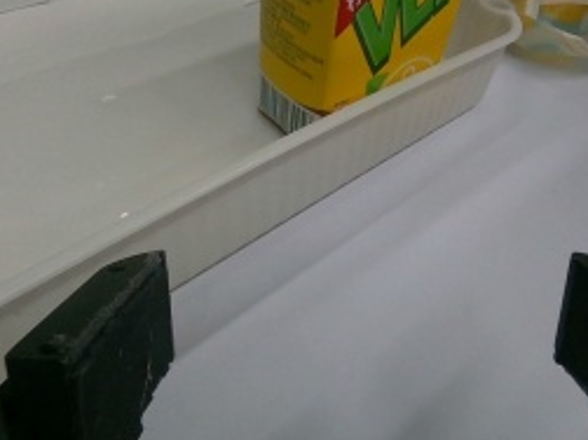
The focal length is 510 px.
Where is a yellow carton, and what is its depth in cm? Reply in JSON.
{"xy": [357, 19], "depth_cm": 16.7}
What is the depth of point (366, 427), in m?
0.141
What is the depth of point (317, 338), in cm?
15.7
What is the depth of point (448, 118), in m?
0.227
